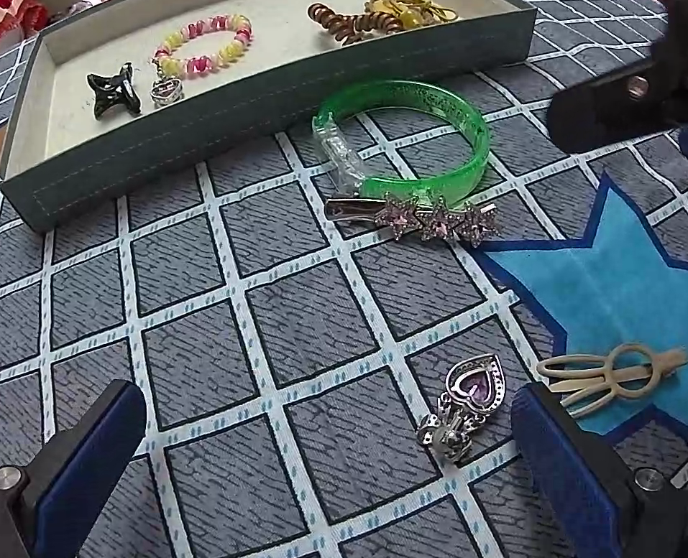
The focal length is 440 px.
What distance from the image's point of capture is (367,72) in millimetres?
189

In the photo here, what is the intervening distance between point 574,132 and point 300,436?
0.384 feet

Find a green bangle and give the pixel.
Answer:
(410,140)

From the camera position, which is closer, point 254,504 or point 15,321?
point 254,504

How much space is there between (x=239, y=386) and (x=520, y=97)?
0.194m

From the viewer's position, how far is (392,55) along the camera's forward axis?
0.188 m

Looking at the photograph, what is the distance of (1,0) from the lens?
1168 mm

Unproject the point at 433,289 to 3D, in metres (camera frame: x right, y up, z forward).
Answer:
(0.030, -0.004, 0.146)

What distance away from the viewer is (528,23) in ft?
0.678

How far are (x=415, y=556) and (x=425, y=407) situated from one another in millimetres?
44

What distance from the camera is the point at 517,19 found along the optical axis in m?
0.201

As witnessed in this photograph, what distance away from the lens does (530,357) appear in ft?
0.429

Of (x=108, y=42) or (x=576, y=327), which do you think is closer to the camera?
(x=576, y=327)

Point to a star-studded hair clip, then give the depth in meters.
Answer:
(424, 219), 0.154 meters

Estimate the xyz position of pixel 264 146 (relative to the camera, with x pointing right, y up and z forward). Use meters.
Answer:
(-0.036, 0.059, 0.191)

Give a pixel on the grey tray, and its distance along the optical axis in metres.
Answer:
(251,111), 0.179 metres

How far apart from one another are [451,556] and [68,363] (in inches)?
5.46

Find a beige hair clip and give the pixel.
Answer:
(611, 377)

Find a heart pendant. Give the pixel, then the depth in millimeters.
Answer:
[470, 399], 121 millimeters

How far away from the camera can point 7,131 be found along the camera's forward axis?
164mm

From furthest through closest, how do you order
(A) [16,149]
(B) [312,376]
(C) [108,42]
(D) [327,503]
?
(C) [108,42]
(A) [16,149]
(B) [312,376]
(D) [327,503]

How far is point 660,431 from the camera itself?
0.366ft

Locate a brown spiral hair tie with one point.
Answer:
(345,26)
